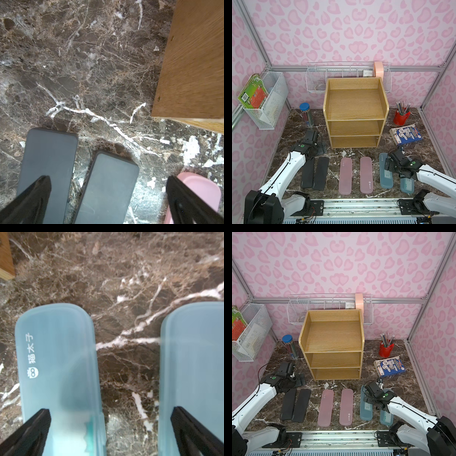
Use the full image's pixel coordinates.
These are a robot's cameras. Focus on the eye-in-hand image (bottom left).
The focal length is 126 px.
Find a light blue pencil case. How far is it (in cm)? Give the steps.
Pixel: (56, 377)
Edge pixels: (20, 386), (98, 377)
Span in pixels = sqrt((98 - 20)^2 + (386 - 377)^2) = 79 px
Physical span ≈ 8.4 cm
Depth = focal length * physical span / span in pixels = 126 * 8.4 / 79 = 13.4 cm
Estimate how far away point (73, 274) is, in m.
0.13
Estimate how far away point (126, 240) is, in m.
0.13
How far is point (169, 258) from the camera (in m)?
0.12
